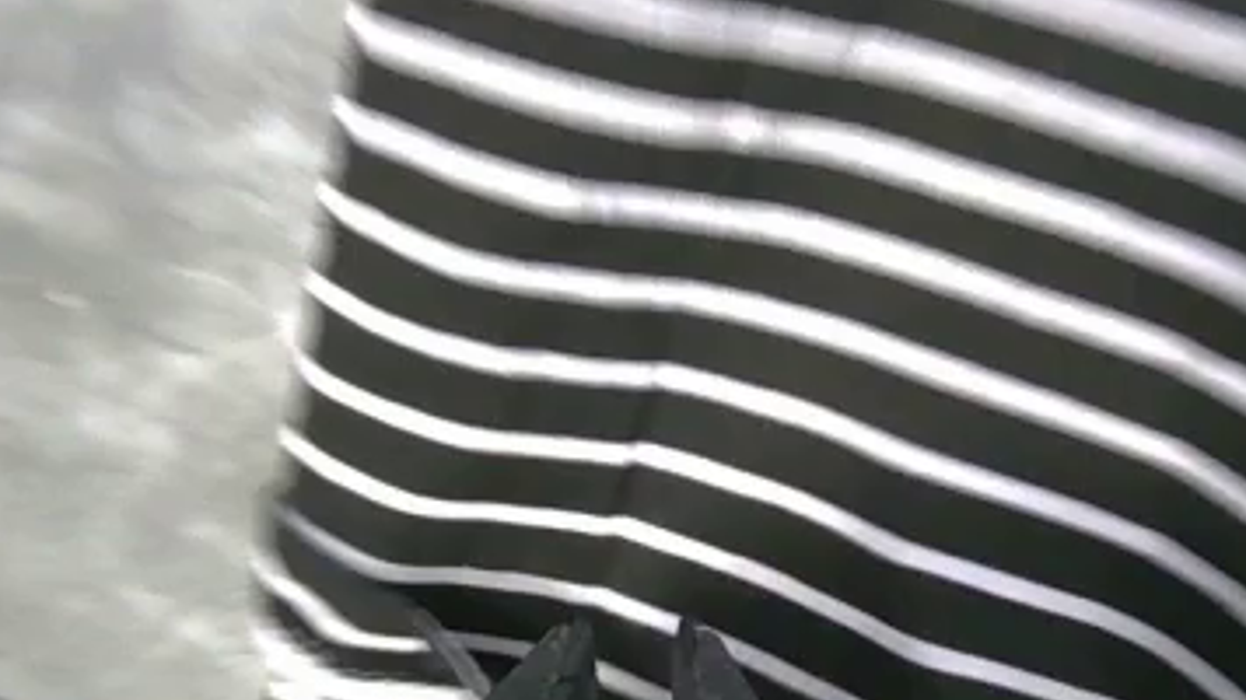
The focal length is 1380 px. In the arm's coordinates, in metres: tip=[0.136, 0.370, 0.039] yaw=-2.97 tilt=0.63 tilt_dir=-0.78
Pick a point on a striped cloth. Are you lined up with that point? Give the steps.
Striped cloth: pixel (1051, 194)
Going straight down, the gripper lands at: (721, 569)
Offset right in the picture ≈ 0.035 m
Offset up in the picture ≈ 0.049 m
Picture right, in the arm's axes = (cos(yaw), sin(yaw)) = (cos(-2.97), sin(-2.97)) = (-0.985, -0.171)
Picture up, in the arm's axes = (-sin(yaw), cos(yaw)) = (0.171, -0.985)
Move = offset right × picture right + offset up × picture up = 0.035 × (-0.985, -0.171) + 0.049 × (0.171, -0.985) = (-0.026, -0.054) m
Goal = tip + move = (0.136, 0.370) + (-0.026, -0.054) = (0.110, 0.316) m
Distance to move = √((-0.026)² + (-0.054)²) = 0.060 m
Lined up (within 0.02 m)? 0.060 ≥ 0.02, so no
